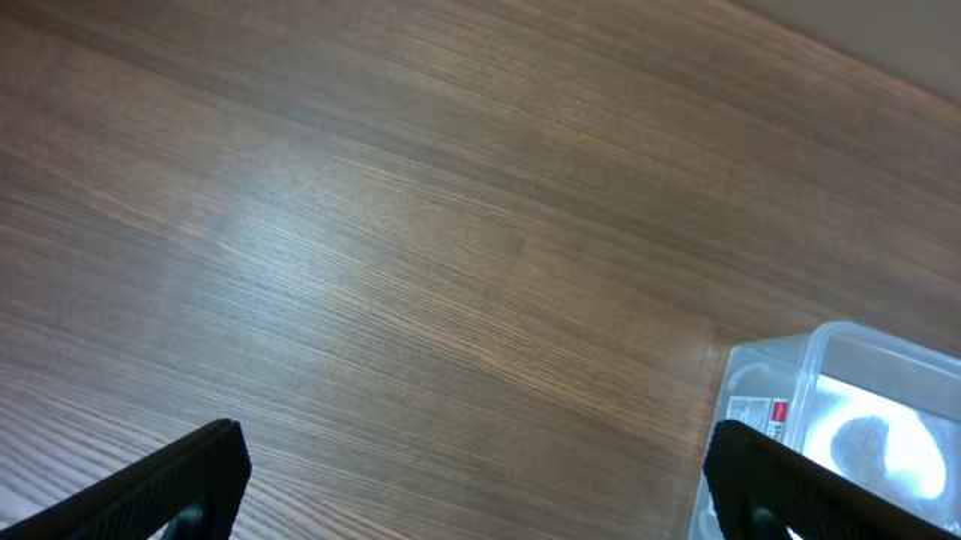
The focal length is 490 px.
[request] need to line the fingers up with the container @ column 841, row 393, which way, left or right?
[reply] right
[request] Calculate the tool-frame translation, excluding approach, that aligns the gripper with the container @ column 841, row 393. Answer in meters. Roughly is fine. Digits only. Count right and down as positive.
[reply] [0.28, 0.18]
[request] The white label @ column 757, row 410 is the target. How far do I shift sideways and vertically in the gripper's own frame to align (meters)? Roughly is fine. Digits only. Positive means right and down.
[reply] [0.18, 0.15]
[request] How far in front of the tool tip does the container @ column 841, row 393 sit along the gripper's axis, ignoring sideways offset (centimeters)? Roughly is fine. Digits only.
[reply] 22
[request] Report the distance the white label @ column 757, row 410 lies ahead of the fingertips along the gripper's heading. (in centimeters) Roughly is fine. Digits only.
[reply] 17
